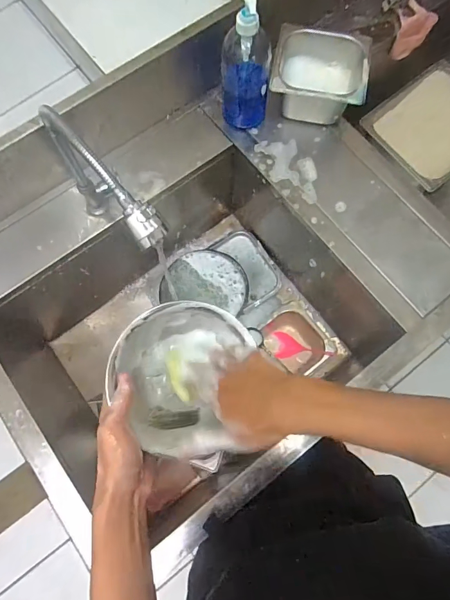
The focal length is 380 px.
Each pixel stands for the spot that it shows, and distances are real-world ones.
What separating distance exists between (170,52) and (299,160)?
0.329 meters

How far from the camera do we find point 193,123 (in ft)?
2.700

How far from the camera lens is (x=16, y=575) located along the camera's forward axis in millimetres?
1364

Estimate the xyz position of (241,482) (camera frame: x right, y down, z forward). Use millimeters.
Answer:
(27, 300, 624)

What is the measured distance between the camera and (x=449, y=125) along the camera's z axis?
1.083 metres

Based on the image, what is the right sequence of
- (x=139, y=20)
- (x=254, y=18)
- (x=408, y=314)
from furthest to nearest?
(x=139, y=20) > (x=408, y=314) > (x=254, y=18)

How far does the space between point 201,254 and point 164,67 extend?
0.423 meters

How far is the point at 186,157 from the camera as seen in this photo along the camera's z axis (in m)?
0.794

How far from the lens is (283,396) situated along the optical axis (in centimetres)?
37.8

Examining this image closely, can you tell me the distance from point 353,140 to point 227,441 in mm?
714

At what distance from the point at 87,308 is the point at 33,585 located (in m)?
1.119

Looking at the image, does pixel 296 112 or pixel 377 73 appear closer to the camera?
pixel 296 112

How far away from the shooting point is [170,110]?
0.822m

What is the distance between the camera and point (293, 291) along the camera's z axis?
1028 millimetres

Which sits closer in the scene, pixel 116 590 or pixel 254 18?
pixel 116 590

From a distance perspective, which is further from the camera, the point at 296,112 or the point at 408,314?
the point at 296,112

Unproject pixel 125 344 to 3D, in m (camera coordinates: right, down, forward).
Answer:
(-0.113, 0.051, 0.431)

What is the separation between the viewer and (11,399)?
0.660 meters

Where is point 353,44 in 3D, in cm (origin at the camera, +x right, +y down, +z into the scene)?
(25.8, -51.6, 76.5)

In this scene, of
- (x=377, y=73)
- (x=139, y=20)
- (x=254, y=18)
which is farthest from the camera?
(x=377, y=73)

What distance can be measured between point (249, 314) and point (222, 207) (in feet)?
1.026

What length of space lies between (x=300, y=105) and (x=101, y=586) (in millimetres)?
860

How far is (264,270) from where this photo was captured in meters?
1.035
